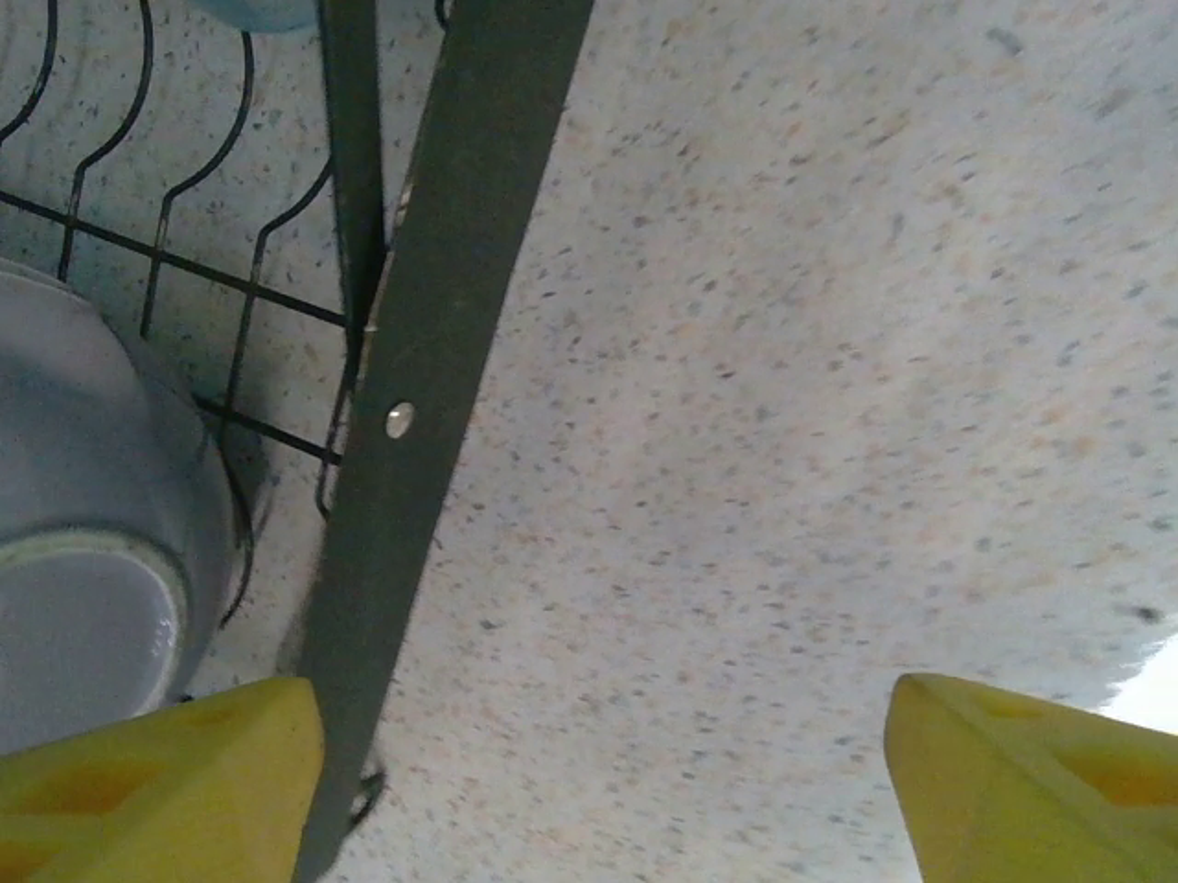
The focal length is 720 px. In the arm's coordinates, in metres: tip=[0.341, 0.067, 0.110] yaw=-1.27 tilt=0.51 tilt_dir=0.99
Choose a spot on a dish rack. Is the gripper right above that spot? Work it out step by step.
Dish rack: pixel (415, 311)
Going straight down, the gripper lands at: (730, 557)
Offset right in the image ~ -0.050 m
Offset up in the image ~ 0.057 m
Image right, in the arm's axes = (cos(yaw), sin(yaw)) = (cos(-1.27), sin(-1.27)) = (0.296, -0.955)
Image up, in the arm's axes = (-sin(yaw), cos(yaw)) = (0.955, 0.296)
Move = offset right * image right + offset up * image up = -0.050 * (0.296, -0.955) + 0.057 * (0.955, 0.296) = (0.040, 0.065) m
Goal = tip + move = (0.341, 0.067) + (0.040, 0.065) = (0.381, 0.132) m
Distance to move = sqrt(0.040**2 + 0.065**2) = 0.076 m
Lined up (within 0.02 m)? 0.076 >= 0.02, so no
